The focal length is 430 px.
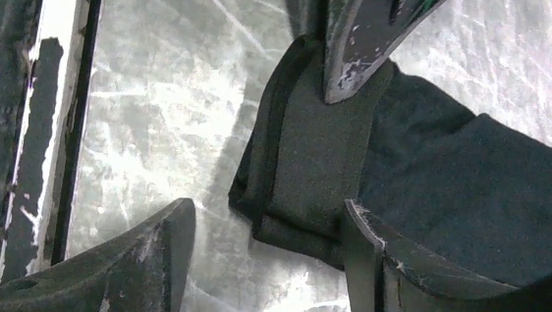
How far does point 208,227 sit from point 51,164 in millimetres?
57

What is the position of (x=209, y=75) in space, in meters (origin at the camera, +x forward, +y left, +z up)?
(0.162, 0.025, 0.031)

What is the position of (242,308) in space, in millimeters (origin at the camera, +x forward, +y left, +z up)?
(162, 13, -58)

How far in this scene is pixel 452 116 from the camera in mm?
208

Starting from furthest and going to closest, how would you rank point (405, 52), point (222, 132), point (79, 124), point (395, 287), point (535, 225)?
point (535, 225), point (405, 52), point (222, 132), point (79, 124), point (395, 287)

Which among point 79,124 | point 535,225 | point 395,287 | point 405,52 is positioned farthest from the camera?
point 535,225

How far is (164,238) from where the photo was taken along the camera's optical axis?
0.383 ft

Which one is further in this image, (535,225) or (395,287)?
(535,225)

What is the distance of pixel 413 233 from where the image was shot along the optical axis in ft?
0.63

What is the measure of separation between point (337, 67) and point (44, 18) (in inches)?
3.89

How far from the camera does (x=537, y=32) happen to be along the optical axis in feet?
0.82

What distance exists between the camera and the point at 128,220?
0.15 metres

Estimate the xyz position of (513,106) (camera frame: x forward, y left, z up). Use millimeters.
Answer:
(238, -134, 28)

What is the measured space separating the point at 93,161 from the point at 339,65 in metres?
0.09

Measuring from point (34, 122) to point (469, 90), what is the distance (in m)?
0.20

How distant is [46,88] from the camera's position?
13.8cm

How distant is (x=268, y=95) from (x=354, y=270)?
73mm

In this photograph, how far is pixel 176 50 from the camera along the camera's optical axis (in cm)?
15.7

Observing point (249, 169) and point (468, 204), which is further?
point (468, 204)

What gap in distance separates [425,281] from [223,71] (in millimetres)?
118

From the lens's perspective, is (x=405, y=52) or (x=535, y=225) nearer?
(x=405, y=52)

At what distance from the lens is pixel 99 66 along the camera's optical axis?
0.15m

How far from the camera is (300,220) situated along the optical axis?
0.16 m
